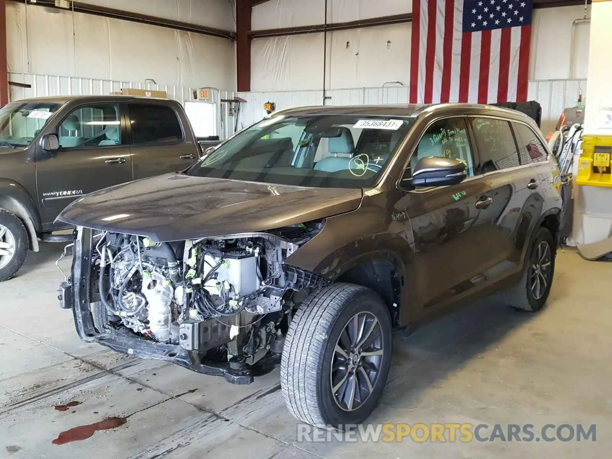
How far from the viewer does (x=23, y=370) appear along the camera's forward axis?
359 cm

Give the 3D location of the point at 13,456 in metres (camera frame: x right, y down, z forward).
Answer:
(-1.34, 1.04, 2.67)

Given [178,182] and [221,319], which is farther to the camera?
[178,182]

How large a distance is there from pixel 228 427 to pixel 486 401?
4.75ft

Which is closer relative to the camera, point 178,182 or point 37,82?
point 178,182

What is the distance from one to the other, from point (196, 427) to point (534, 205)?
2850 millimetres

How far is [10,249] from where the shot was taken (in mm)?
5676

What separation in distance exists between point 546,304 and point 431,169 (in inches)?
107

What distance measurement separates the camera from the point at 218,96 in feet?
49.4

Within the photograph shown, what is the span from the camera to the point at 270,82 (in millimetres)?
15250

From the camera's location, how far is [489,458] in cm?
271

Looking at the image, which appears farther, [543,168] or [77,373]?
[543,168]

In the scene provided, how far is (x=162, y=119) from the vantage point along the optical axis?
22.7ft

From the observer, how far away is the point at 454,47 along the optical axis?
11.5 metres

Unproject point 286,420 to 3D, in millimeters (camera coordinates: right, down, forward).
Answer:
(-102, 991, 3014)

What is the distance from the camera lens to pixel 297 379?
2637 mm

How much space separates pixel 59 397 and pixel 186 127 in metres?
4.47

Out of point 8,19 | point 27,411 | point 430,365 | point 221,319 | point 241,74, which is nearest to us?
point 221,319

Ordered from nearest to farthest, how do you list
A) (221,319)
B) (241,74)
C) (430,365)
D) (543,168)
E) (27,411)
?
1. (221,319)
2. (27,411)
3. (430,365)
4. (543,168)
5. (241,74)

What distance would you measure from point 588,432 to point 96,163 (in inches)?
207

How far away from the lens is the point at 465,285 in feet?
11.6

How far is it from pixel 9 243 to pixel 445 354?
428 cm

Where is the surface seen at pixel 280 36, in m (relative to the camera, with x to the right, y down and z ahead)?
(-0.64, -4.94, 14.88)
